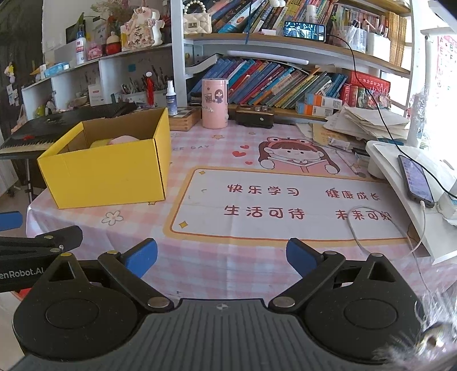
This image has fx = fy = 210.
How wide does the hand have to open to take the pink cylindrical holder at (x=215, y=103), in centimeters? 8.1 cm.
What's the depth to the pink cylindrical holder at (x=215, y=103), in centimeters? 62.5 cm.
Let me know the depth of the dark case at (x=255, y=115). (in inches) 26.3 in.
